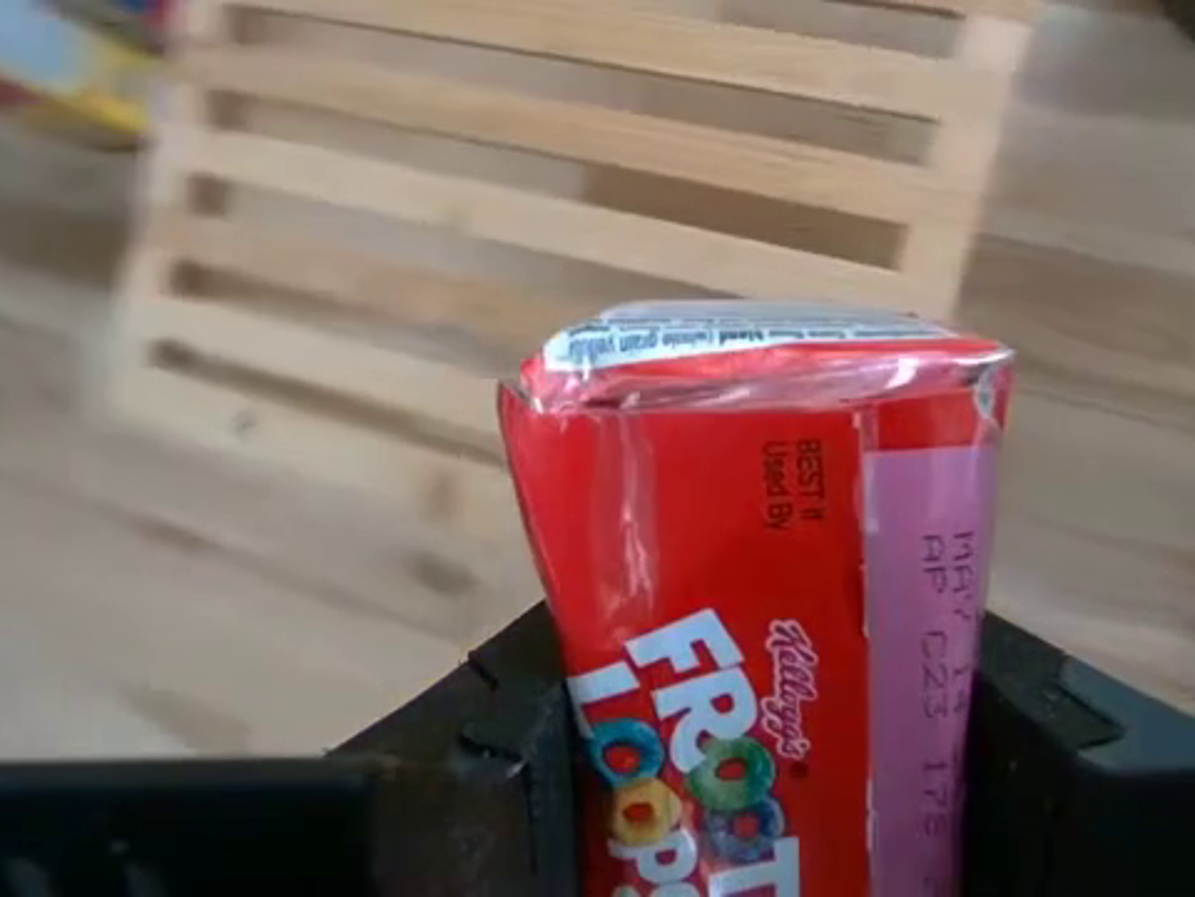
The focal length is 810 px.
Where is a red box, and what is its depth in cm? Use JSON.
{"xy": [748, 626], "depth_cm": 6.9}
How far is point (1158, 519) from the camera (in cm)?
34.3
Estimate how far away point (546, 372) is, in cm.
7.3
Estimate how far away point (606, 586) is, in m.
0.07
